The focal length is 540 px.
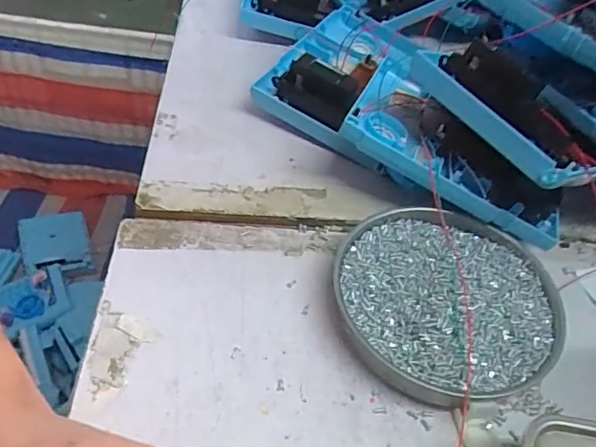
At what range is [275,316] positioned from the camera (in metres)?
0.326

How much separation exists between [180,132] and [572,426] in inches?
12.98

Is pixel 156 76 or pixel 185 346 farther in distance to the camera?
pixel 156 76

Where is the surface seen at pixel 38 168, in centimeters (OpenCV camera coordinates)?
(-60.5, -12.8, 125.1)

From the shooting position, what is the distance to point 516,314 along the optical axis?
12.82 inches

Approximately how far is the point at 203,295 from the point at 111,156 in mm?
973

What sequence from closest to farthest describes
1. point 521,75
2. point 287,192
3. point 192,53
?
point 521,75 → point 287,192 → point 192,53

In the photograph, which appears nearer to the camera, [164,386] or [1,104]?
[164,386]

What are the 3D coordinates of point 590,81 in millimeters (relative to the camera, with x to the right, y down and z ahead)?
(227, -110, 415)

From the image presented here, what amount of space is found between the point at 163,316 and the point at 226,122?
192 mm

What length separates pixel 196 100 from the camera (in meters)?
0.463

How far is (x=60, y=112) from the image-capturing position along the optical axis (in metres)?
1.115

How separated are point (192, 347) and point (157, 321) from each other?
2.8 centimetres

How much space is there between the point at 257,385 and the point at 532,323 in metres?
0.167

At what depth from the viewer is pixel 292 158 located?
41.9 centimetres

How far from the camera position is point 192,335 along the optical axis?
1.014ft

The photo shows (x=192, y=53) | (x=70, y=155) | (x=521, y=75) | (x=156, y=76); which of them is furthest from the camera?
(x=70, y=155)

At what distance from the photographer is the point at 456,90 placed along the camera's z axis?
35.1 centimetres

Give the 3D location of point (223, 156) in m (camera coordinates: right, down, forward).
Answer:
(-0.057, -0.052, 0.410)

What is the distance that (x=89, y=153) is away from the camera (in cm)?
120.9

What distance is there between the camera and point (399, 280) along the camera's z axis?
1.131 feet

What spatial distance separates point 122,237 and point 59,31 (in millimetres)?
824
